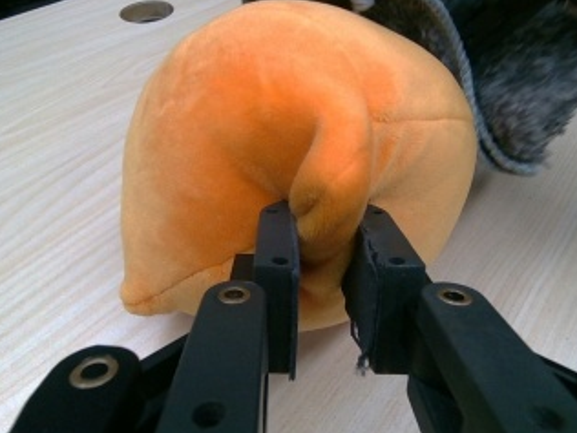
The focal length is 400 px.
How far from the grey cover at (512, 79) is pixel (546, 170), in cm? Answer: 10.9
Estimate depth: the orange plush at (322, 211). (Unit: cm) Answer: 8.8
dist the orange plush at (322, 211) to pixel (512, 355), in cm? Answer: 4.5
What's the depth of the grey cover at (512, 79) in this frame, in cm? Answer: 14.9
